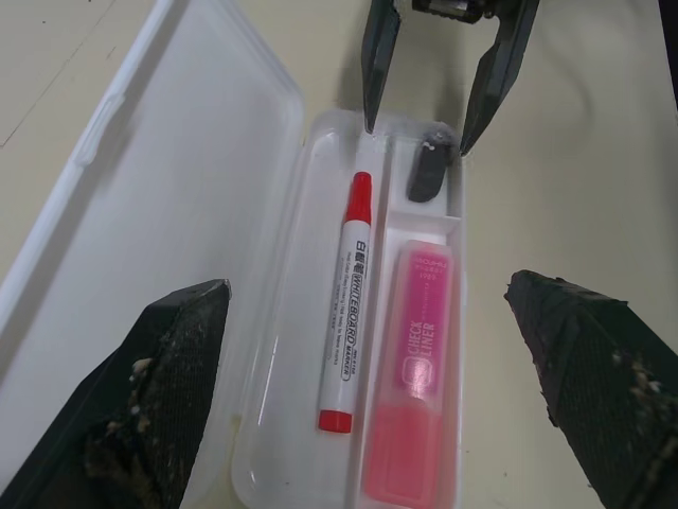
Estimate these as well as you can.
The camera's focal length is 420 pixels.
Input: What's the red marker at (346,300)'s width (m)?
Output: around 0.014 meters
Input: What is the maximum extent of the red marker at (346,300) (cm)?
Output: around 12.7 centimeters
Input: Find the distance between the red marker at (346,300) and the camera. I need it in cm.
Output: around 18.6 centimeters
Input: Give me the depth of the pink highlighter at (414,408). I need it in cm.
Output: around 16.7 centimeters
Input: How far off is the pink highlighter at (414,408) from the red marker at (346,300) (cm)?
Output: around 5.3 centimeters
